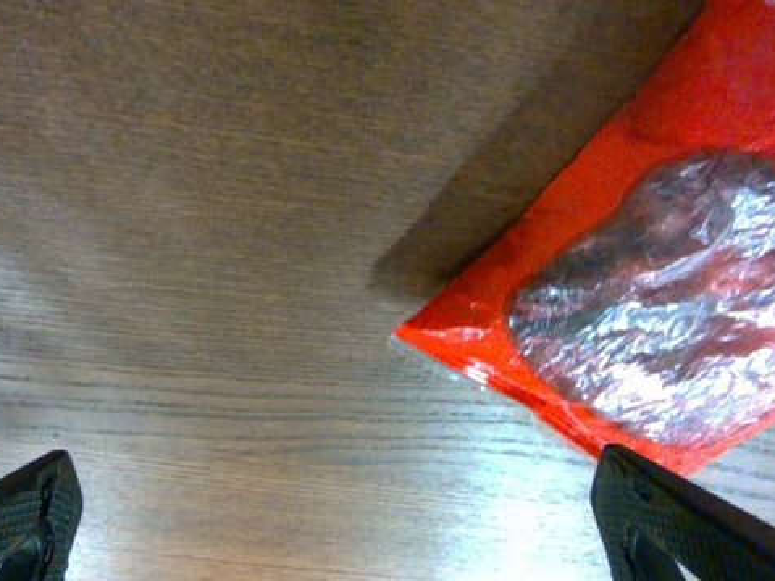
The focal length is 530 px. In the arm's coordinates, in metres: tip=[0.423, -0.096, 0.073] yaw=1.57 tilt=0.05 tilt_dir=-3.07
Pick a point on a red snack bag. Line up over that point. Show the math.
Red snack bag: at (649, 313)
Going straight down, the gripper lands at: (338, 296)
Error right in the image ≈ 0.086 m
Error up in the image ≈ 0.006 m (measured in the arm's xy plane; from this camera angle, the point appears below the landing spot)
Image right, in the arm's axes = (cos(yaw), sin(yaw)) = (cos(1.57), sin(1.57)) = (0.001, 1.000)
Image up, in the arm's axes = (-sin(yaw), cos(yaw)) = (-1.000, 0.001)
Move = error right × image right + error up × image up = 0.086 × (0.001, 1.000) + 0.006 × (-1.000, 0.001) = (-0.006, 0.086) m
Goal = tip + move = (0.423, -0.096) + (-0.006, 0.086) = (0.417, -0.010) m
Length of the move = √((-0.006)² + 0.086²) = 0.086 m
Lined up to begin with (within 0.02 m)? 0.086 ≥ 0.02, so no
